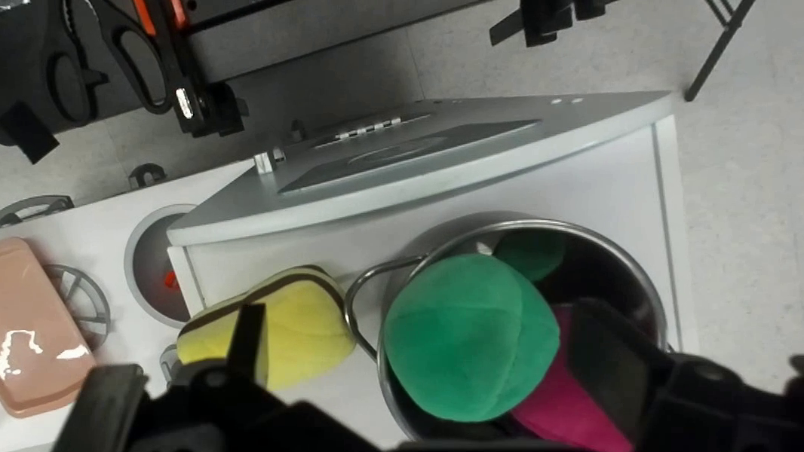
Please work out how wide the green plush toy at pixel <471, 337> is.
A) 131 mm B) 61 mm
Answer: B
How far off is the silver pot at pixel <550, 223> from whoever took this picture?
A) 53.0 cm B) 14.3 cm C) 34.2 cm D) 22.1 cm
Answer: D
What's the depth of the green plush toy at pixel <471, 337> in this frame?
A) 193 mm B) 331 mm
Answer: A
